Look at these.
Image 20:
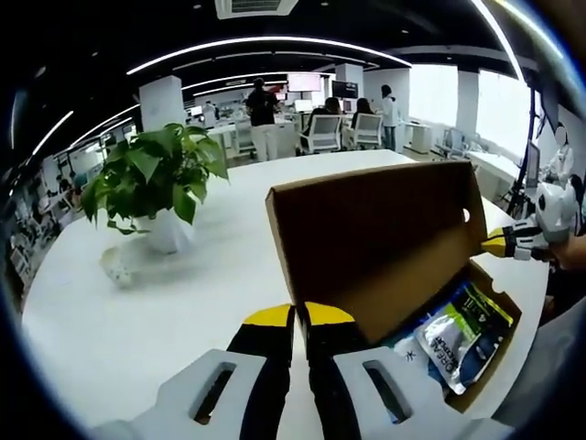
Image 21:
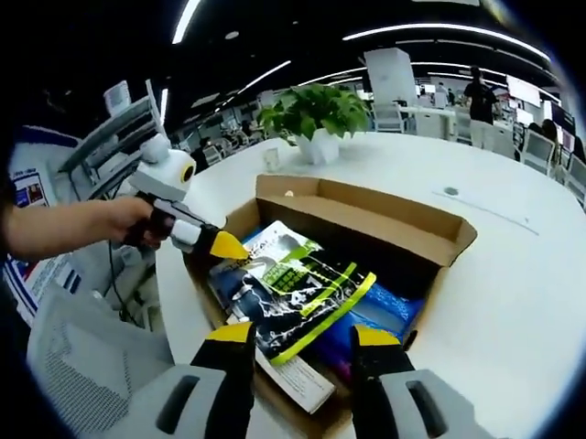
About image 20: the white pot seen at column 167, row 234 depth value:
37.1 centimetres
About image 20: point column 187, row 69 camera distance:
348.9 centimetres
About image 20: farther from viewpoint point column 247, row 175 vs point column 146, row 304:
point column 247, row 175
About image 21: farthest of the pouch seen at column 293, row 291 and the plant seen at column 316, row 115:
the plant
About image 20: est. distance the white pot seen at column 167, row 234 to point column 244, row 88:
688.8 centimetres
